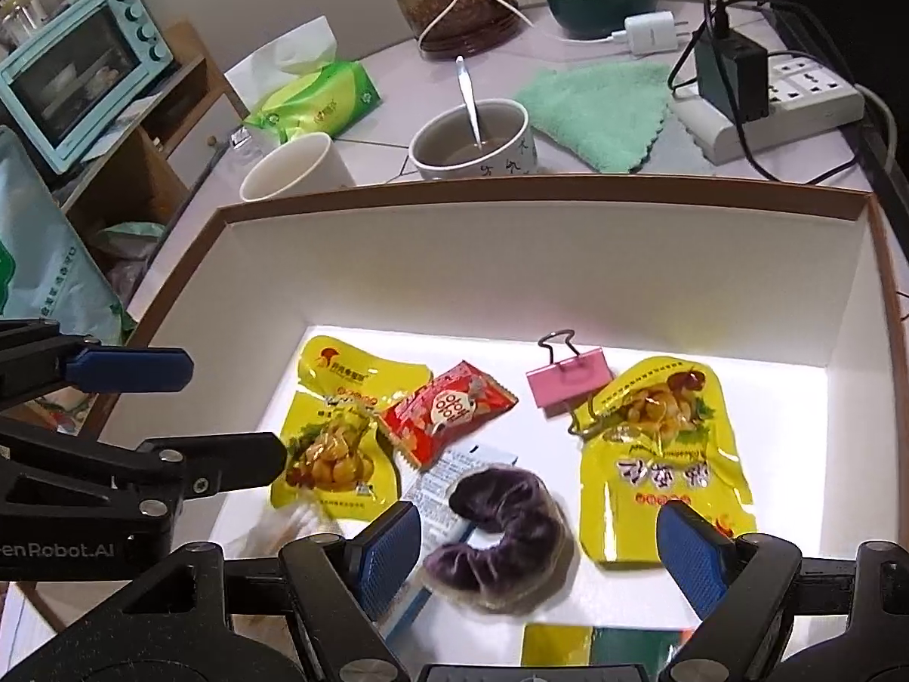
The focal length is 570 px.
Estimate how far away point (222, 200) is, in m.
0.56
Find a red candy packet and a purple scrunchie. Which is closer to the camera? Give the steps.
Red candy packet: pixel (460, 396), depth ≈ 29.1 cm
Purple scrunchie: pixel (503, 498), depth ≈ 23.5 cm
Depths: 23.5 < 29.1
Closer to the camera: purple scrunchie
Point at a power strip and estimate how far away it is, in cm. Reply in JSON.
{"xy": [808, 100], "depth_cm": 35.3}
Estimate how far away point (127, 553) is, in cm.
9.9
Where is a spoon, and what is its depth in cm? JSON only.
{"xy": [469, 106], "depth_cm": 38.0}
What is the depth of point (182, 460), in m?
0.13
